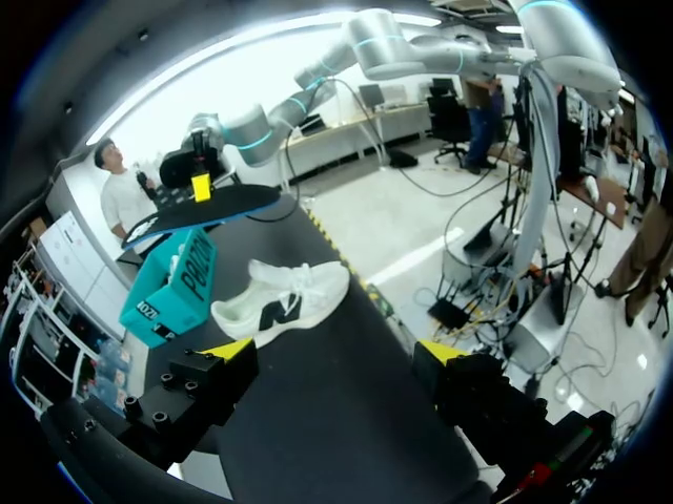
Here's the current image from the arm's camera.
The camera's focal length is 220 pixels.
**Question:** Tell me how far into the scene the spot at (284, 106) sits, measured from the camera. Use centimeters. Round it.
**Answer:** about 51 cm

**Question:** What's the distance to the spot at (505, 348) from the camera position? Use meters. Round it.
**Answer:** about 0.73 m

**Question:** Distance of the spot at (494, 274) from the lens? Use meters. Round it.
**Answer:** about 0.87 m

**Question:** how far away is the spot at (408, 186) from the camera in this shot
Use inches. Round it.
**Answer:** about 95 in

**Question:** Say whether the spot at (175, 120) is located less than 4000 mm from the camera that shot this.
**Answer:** yes

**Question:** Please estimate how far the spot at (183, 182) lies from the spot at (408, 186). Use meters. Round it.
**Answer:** about 2.48 m

